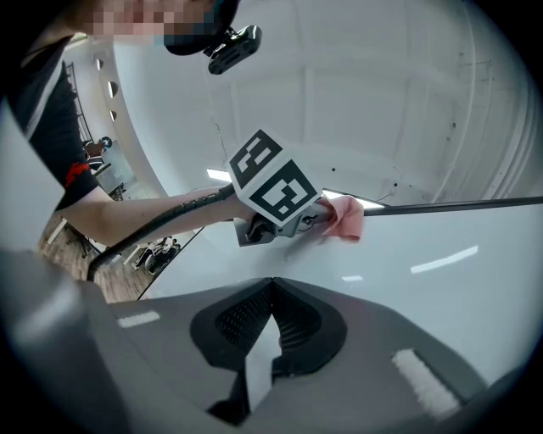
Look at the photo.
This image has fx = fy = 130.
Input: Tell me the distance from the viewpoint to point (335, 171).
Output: 200.9 cm
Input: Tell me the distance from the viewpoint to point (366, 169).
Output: 171.3 cm
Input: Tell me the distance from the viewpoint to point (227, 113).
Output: 216.1 cm
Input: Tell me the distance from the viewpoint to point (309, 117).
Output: 165.2 cm
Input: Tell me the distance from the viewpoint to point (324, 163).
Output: 200.5 cm
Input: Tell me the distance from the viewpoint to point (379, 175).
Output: 163.4 cm
